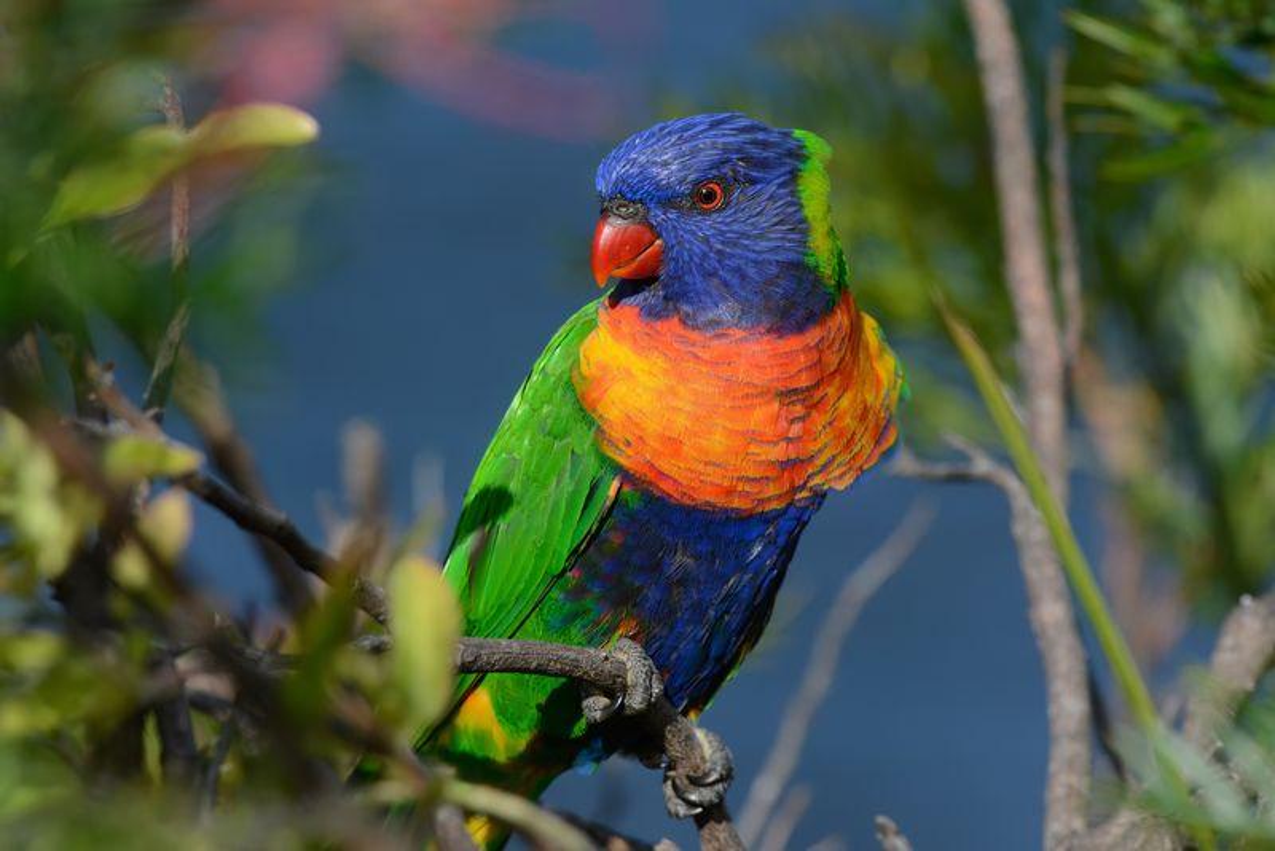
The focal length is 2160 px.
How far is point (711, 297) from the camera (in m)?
0.862
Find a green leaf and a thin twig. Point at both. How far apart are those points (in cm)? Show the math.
Green leaf: at (1054, 523), depth: about 58.8 cm
Thin twig: at (177, 274), depth: about 45.5 cm
Gap across the image: about 21.9 cm
Depth gap = 58.8 - 45.5 = 13.3 cm
Total distance = sqrt(gap across the image^2 + depth gap^2) = sqrt(21.9^2 + 13.3^2) = 25.6 cm
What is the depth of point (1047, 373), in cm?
80.5
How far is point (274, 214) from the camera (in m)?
0.458
